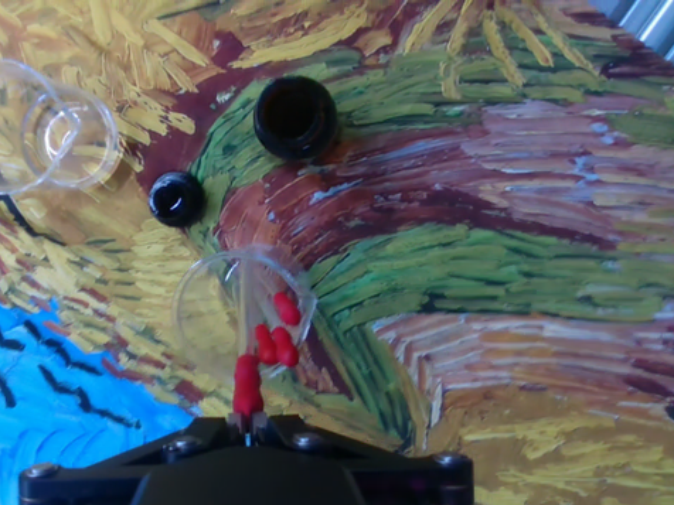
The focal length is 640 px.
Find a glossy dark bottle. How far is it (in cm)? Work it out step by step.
Pixel: (296, 118)
Opposite edges: (254, 118), (336, 118)
Apparent size = 336 − 254 = 82 px
Real size ≈ 5.3 cm
Depth = focal length × real size ÷ apparent size = 640 × 5.3 ÷ 82 = 41.4 cm
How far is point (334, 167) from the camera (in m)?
0.49
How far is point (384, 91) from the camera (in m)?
0.48
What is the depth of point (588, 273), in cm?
47.0
